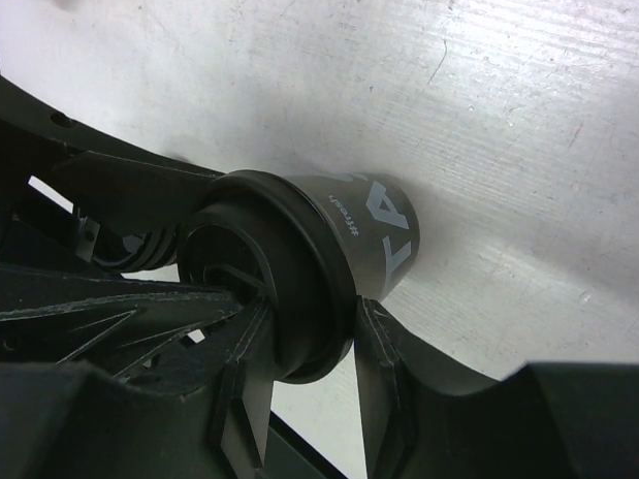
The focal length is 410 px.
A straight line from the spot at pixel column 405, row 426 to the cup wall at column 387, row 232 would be 11 centimetres long.
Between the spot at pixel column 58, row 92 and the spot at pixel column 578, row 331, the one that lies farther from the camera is the spot at pixel column 58, row 92.
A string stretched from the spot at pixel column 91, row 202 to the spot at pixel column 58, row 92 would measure 31 centimetres.
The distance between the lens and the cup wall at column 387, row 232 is 18 centimetres.
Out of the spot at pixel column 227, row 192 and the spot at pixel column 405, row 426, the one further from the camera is the spot at pixel column 227, row 192.
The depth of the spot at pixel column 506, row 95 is 18 centimetres.
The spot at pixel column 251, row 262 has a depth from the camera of 14 centimetres.
